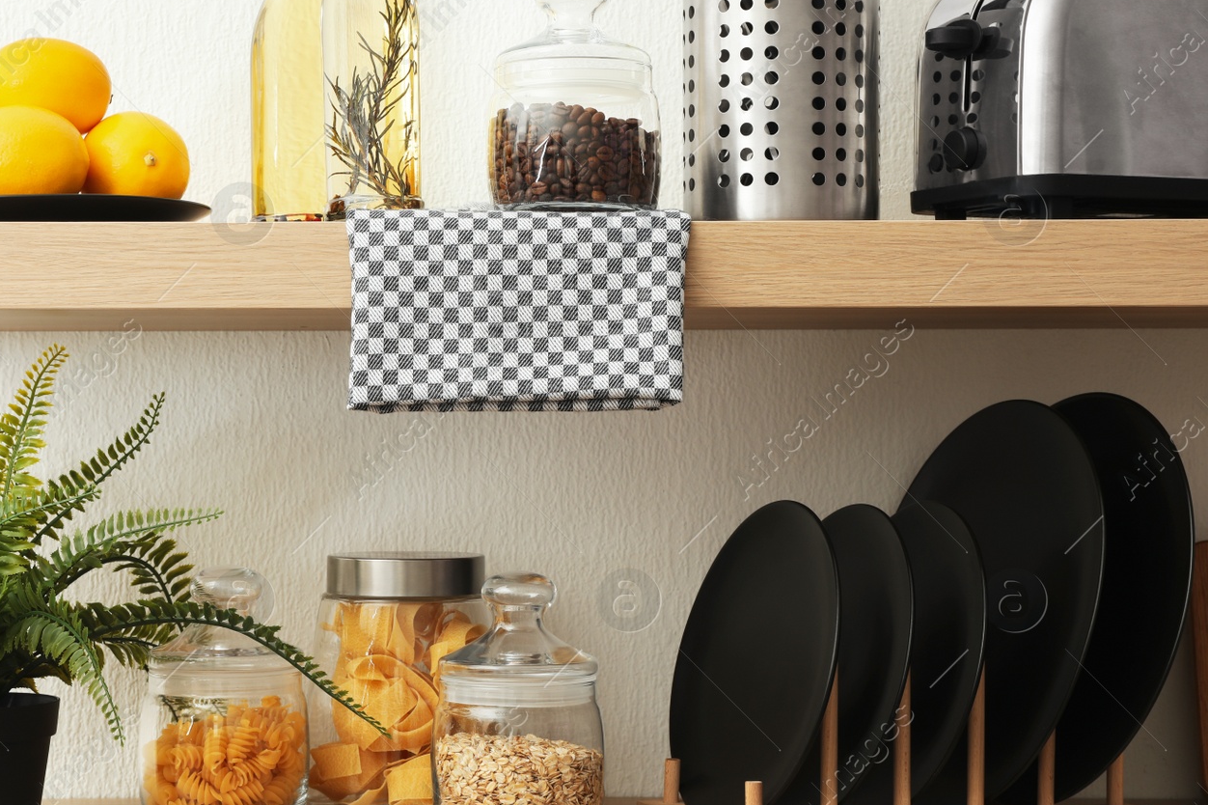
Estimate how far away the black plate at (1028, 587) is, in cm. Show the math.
Edge pixels: (1031, 401), (988, 800)
Real size ≈ 29.0 cm
Size in the image = √((1031 - 988)² + (800 - 401)²) = 401 px
Focal length ≈ 1360 px
Distance from the camera = focal length · real size / size in the image = 1360 · 29.0 / 401 = 98.4 cm
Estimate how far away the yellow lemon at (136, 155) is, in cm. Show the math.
Edge pixels: (88, 155), (188, 155)
Real size ≈ 7.0 cm
Size in the image = 188 - 88 = 100 px
Distance from the camera = focal length · real size / size in the image = 1360 · 7.0 / 100 = 95.2 cm
